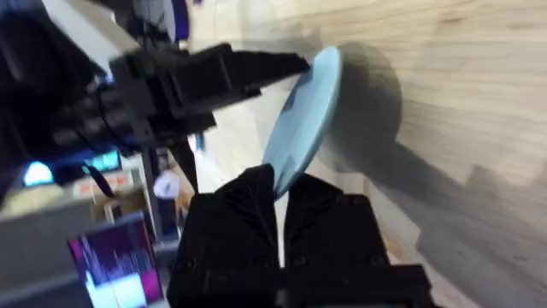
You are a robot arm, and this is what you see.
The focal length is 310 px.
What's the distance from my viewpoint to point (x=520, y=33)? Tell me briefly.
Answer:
Seen from the camera, point (x=520, y=33) lies at a depth of 0.123 metres.
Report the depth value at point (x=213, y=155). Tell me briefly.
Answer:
Relative to the camera, point (x=213, y=155) sits at a depth of 0.619 metres.
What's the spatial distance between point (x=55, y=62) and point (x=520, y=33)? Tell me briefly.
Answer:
Straight-line distance, point (x=55, y=62) to point (x=520, y=33): 0.290 metres.
